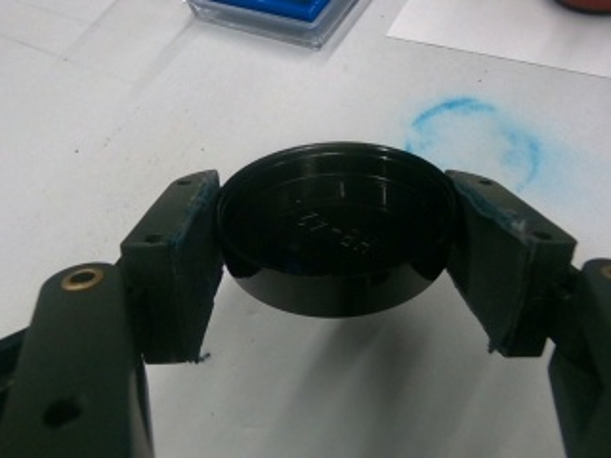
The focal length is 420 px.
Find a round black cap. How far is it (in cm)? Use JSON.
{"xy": [335, 224], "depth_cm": 9.5}
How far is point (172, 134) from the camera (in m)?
0.196
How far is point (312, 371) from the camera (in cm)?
13.1
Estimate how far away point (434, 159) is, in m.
0.154
